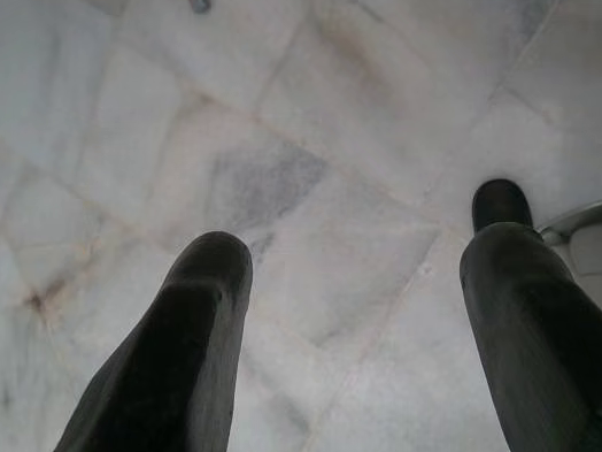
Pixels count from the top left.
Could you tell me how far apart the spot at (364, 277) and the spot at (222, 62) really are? 355 mm
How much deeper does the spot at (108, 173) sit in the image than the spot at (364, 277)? 107 mm
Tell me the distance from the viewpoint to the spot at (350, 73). 612 mm
